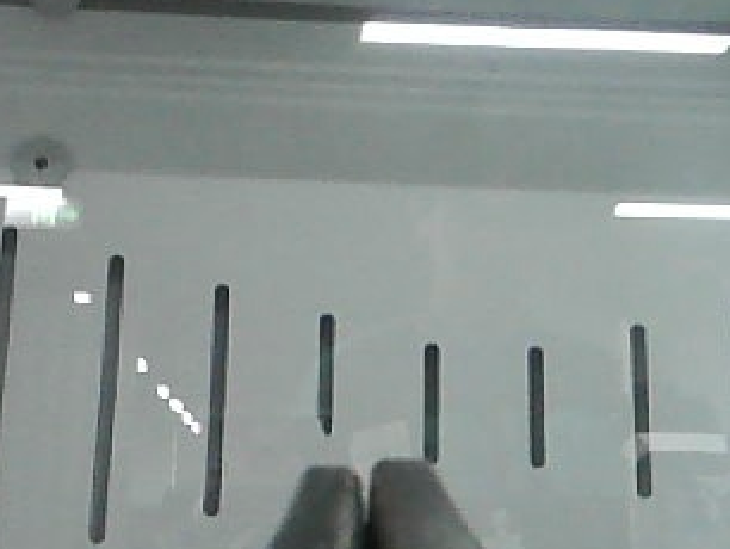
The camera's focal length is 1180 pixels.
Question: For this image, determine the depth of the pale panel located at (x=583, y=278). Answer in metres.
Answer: Estimated at 1.149 metres.

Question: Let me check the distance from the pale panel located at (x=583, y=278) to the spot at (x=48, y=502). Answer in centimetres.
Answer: Looks like 54.2 centimetres.

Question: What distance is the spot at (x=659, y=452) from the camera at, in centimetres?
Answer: Approximately 111.2 centimetres.

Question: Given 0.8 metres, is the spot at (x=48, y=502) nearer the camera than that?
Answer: no

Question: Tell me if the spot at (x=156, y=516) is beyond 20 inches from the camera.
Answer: yes

